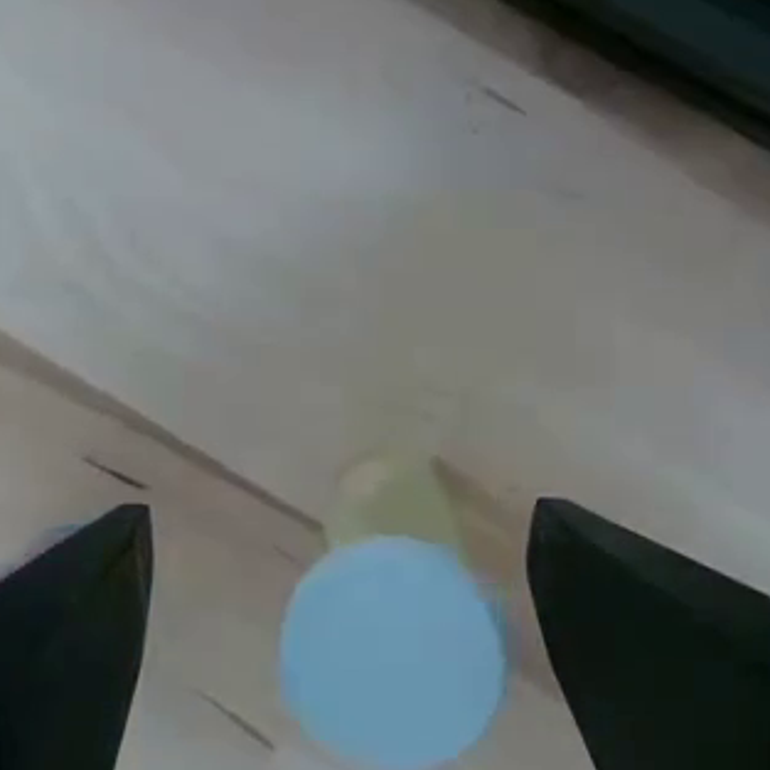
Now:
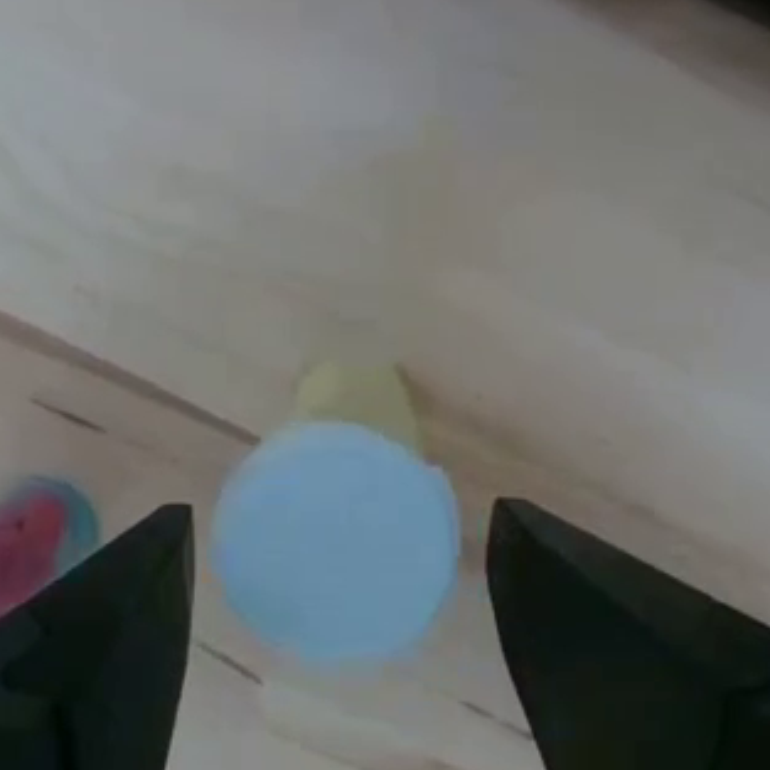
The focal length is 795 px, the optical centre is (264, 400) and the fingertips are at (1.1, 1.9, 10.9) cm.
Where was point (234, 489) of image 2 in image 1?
[305, 585]
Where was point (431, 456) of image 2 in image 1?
[470, 554]
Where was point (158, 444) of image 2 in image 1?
[202, 510]
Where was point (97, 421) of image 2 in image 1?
[142, 480]
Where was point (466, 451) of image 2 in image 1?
[496, 541]
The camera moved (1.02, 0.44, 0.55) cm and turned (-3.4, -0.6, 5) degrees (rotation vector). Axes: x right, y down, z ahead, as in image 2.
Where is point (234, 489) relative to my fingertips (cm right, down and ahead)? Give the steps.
Match in image 1: (305, 585)
Lens distortion: small
Without the rotation = (305, 585) rotated by (3.4, 0.6, -5) degrees = (327, 531)
Parallax in x = 327 − 234 = 93 px
Pixels from centre = 327 − 264 = 63 px
Depth = (focal length × move right − pixels from centre × move ahead) / parallax = (795 × 1.02 − 63 × 0.55) / 93 = (810.9 − 34.65) / 93 = 776.25 / 93 = 8.3 cm
Right of the camera = (x − centre x) × depth / focal length = (234 − 264) × 8.3 / 795 = -0.3 cm
Down from the camera = (y − centre y) × depth / focal length = (489 − 400) × 8.3 / 795 = 0.9 cm
From the fingertips = (right, down, depth) − fingertips = (-0.3, 0.9, 8.3) − (1.1, 1.9, 10.9) = (-1.4, -1.0, -2.6) cm
Would the fingertips close on that exact spot? maybe
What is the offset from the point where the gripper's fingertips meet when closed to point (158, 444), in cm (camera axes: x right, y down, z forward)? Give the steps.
Match in image 1: (202, 510)
Lens distortion: small
Without the rotation = (202, 510) rotated by (3.4, 0.6, -5) degrees = (218, 467)
Parallax in x = 218 − 158 = 60 px
Pixels from centre = 218 − 264 = -46 px
Depth = (focal length × move right − pixels from centre × move ahead) / parallax = (795 × 1.02 − (-46) × 0.55) / 60 = (810.9 − (-25.3)) / 60 = 836.2 / 60 = 13.9 cm
Right of the camera = (x − centre x) × depth / focal length = (158 − 264) × 13.9 / 795 = -1.9 cm
Down from the camera = (y − centre y) × depth / focal length = (444 − 400) × 13.9 / 795 = 0.8 cm
From the fingertips = (right, down, depth) − fingertips = (-1.9, 0.8, 13.9) − (1.1, 1.9, 10.9) = (-3.0, -1.1, 3.0) cm
Would the fingertips close on that exact spot? no
